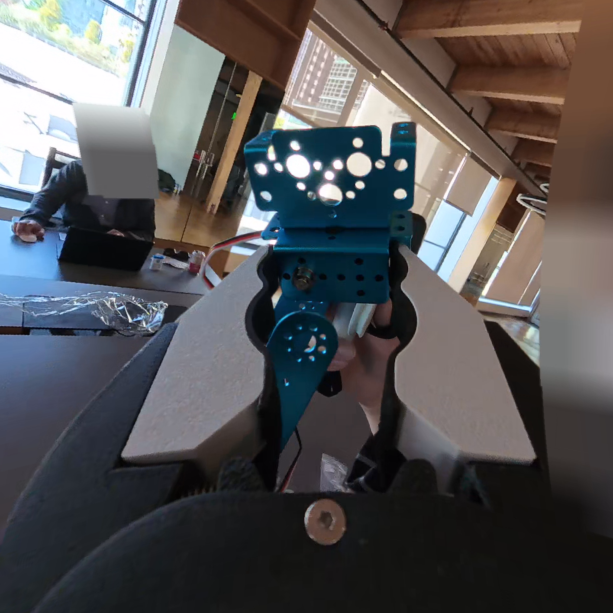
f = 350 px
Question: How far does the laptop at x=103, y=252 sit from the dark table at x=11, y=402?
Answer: Approximately 134cm.

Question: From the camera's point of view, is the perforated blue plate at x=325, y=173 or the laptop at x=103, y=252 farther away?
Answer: The laptop sits farther back.

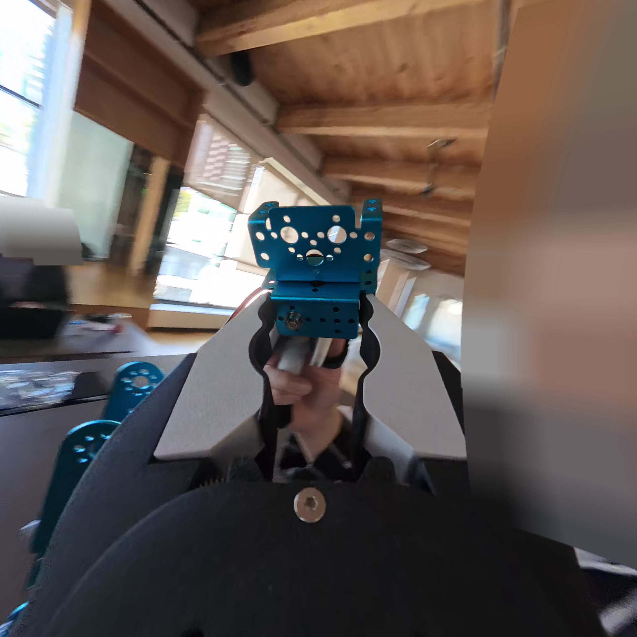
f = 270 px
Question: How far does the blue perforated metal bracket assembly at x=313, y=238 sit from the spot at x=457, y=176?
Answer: Approximately 437cm.

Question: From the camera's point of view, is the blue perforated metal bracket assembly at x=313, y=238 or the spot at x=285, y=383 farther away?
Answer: The spot at x=285, y=383 sits farther back.

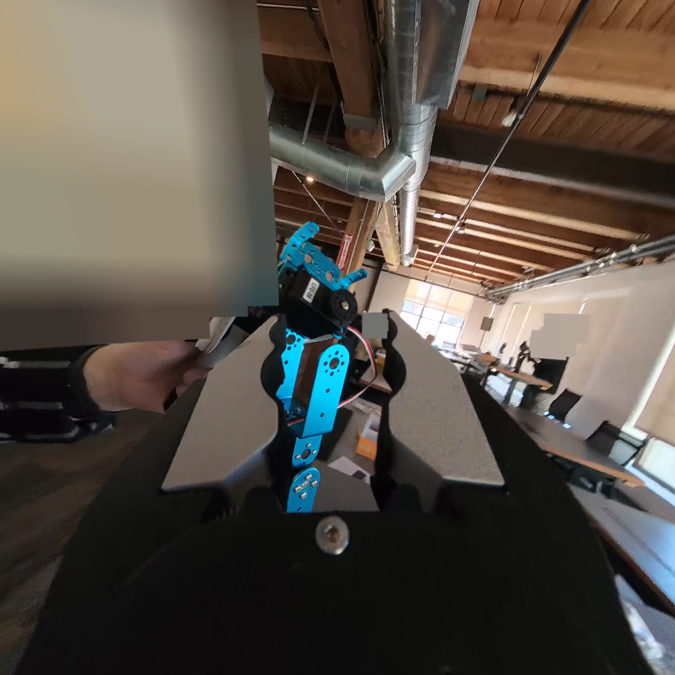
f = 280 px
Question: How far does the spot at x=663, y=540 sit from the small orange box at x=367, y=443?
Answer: Approximately 165cm.

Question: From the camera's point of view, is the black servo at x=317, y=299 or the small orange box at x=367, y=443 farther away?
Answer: The small orange box sits farther back.

